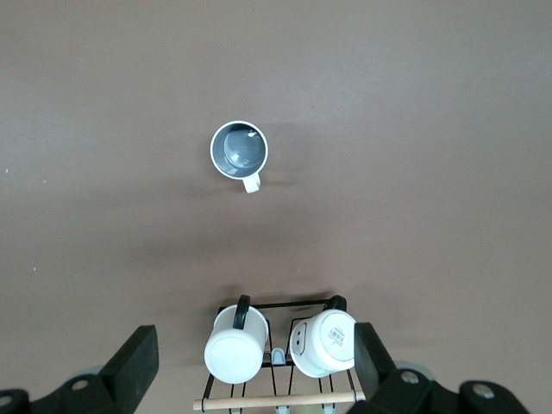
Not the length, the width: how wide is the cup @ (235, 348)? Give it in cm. 8.1 cm
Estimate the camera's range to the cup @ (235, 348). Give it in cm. 48.2 cm
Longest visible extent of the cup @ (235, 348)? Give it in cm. 11.6 cm
